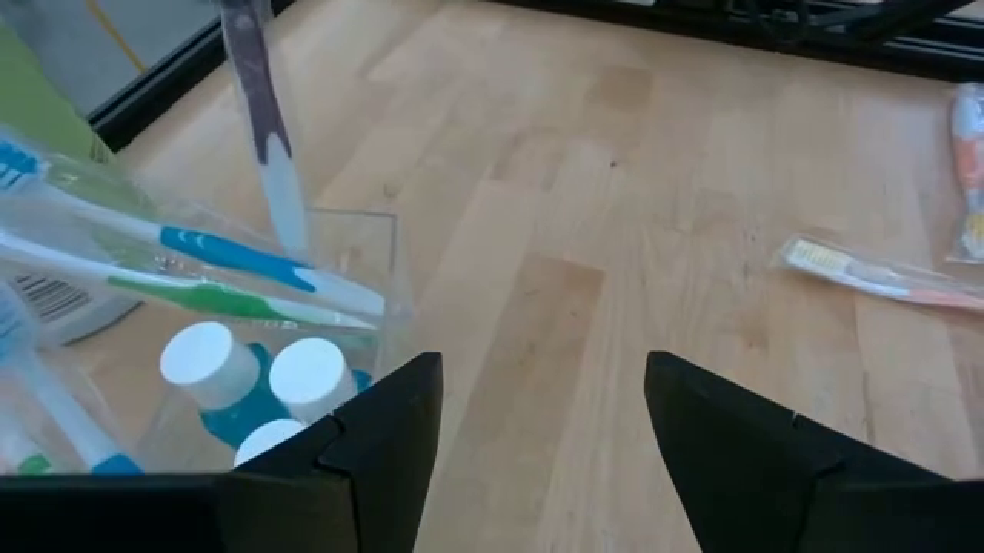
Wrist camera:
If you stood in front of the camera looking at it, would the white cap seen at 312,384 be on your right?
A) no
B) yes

B) yes

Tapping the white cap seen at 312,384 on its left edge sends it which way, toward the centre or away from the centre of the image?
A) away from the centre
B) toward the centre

B) toward the centre

